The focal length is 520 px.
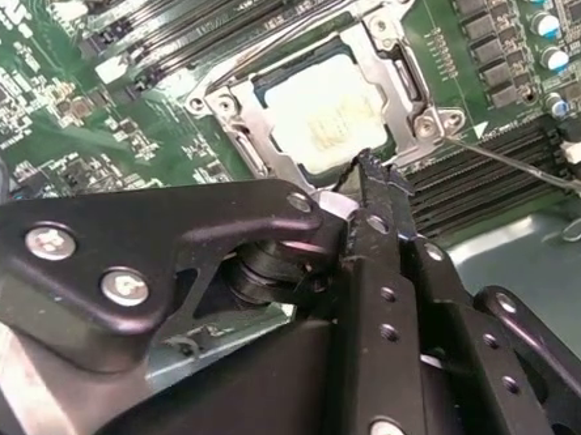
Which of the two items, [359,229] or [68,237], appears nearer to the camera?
[68,237]

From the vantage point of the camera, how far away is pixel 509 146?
0.722 ft

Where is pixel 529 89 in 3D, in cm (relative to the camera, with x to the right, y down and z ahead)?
(9.9, -5.3, 20.7)

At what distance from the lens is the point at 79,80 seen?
22.0 cm

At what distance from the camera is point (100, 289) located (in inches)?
2.74

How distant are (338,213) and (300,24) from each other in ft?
0.336

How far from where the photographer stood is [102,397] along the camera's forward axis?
0.068 meters

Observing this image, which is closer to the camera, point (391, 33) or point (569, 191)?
point (391, 33)

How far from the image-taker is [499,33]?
0.196 meters

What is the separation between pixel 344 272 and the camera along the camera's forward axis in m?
0.098

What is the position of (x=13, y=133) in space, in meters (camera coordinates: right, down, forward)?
(-0.120, -0.036, 0.235)

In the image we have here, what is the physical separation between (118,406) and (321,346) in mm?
30

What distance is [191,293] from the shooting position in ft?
0.313

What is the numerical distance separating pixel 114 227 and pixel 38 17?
16.5 cm

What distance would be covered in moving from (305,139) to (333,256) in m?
0.113

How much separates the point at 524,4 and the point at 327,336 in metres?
0.168

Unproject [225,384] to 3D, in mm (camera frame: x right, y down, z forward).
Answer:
(-8, 22, 68)

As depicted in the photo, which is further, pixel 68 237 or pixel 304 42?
pixel 304 42

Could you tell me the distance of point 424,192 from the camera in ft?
0.768

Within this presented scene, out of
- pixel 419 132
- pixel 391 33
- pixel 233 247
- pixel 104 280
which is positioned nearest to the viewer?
pixel 104 280

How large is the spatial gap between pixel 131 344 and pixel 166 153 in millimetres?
175

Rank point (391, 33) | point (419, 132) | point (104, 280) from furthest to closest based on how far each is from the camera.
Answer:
point (419, 132)
point (391, 33)
point (104, 280)

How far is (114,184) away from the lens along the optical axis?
9.67 inches
